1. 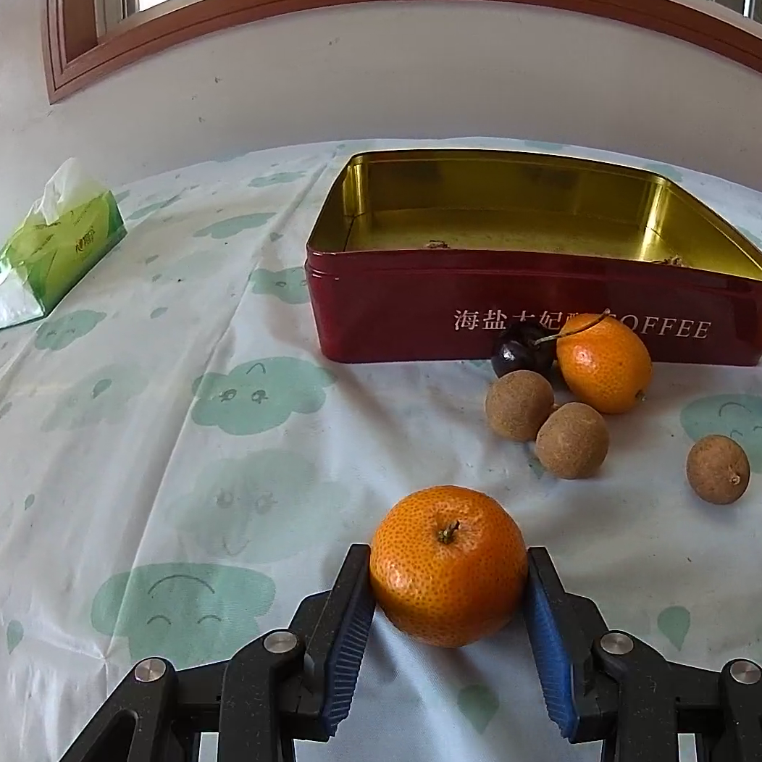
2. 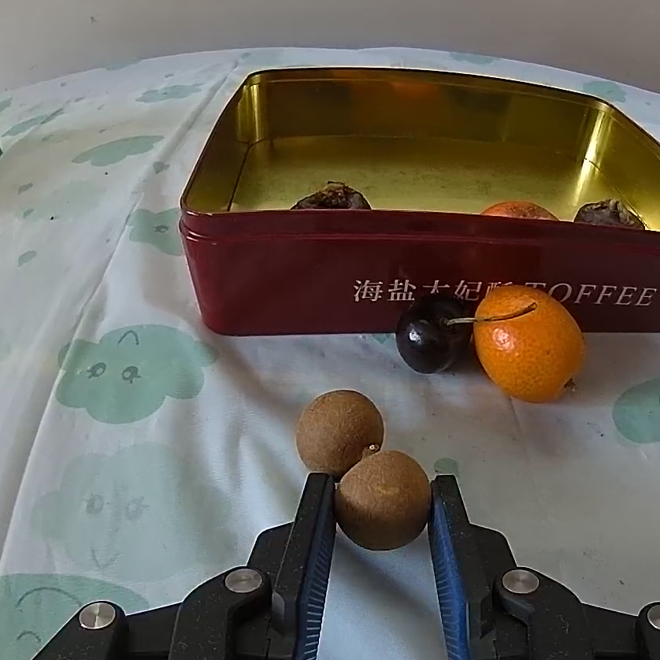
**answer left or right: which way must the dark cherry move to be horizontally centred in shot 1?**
left

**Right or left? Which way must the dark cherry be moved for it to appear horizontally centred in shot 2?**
left

